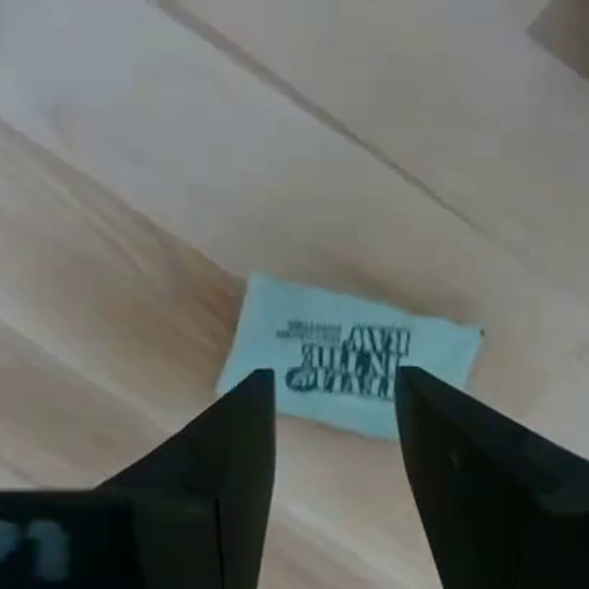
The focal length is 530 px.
**For this image, determine the depth of the green packet. Roughly is fine.**
About 13 cm

